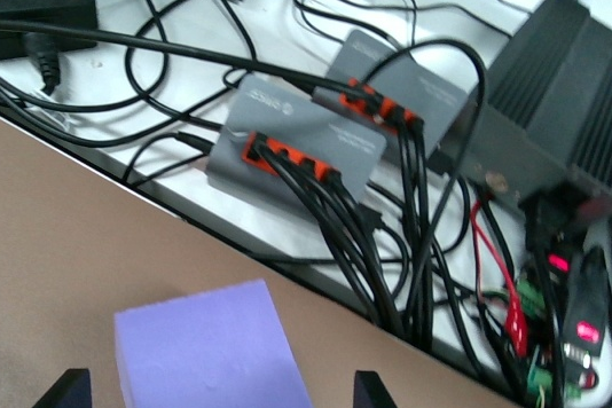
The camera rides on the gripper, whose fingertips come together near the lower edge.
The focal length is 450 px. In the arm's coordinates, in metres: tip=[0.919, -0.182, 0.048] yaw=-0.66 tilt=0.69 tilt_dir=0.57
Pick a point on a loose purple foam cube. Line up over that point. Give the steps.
Loose purple foam cube: pixel (213, 395)
Spot straight below the gripper: (222, 395)
Offset right in the image: about -0.005 m
Offset up in the image: about -0.002 m
Image right, in the arm's axes = (cos(yaw), sin(yaw)) = (cos(-0.66), sin(-0.66)) = (0.790, -0.613)
Image up, in the arm's axes = (-sin(yaw), cos(yaw)) = (0.613, 0.790)
Move = offset right * image right + offset up * image up = -0.005 * (0.790, -0.613) + (-0.002) * (0.613, 0.790) = (-0.005, 0.001) m
Target = tip + move = (0.919, -0.182) + (-0.005, 0.001) = (0.914, -0.181) m
Distance to move = sqrt((-0.005)^2 + 0.001^2) = 0.005 m
Lined up to begin with (within 0.02 m)? 0.005 < 0.02, so yes
